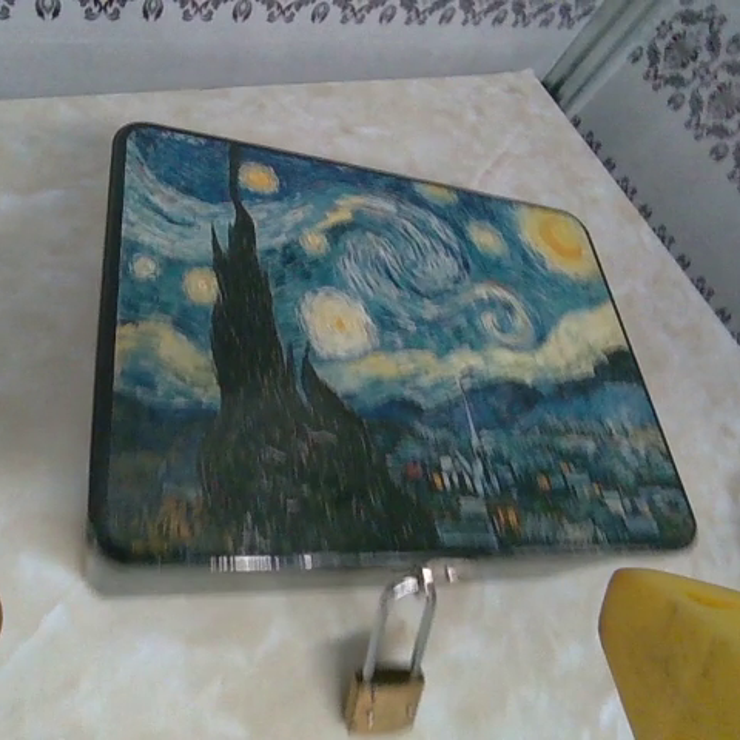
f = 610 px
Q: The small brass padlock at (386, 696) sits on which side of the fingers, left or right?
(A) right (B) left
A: A
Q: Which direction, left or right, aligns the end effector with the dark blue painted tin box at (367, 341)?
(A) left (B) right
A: B
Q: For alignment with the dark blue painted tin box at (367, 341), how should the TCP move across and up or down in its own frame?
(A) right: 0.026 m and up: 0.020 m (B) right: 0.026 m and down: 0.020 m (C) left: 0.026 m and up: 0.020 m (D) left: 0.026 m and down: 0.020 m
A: B
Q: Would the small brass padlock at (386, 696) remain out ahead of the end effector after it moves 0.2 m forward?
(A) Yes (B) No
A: B
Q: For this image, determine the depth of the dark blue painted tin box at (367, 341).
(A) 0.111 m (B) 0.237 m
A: B
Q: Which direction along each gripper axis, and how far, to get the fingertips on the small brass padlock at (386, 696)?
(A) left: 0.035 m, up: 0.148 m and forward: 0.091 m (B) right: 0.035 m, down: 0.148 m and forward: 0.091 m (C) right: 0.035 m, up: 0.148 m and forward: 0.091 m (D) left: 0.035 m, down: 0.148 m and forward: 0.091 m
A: B
